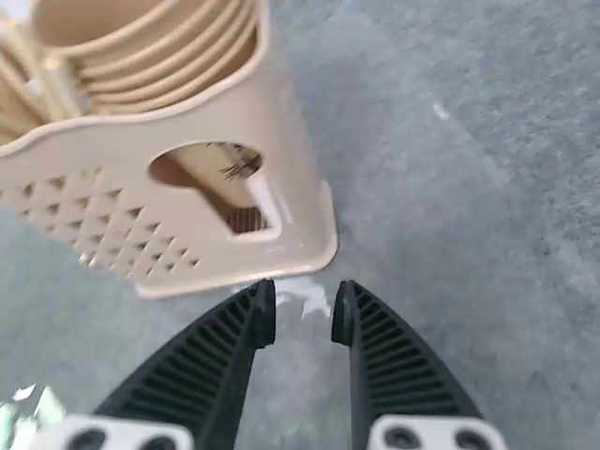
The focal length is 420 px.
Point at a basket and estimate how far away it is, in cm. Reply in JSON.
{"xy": [217, 235], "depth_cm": 22.4}
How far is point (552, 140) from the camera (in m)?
0.28
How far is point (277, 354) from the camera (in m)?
0.26
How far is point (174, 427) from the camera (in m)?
0.08
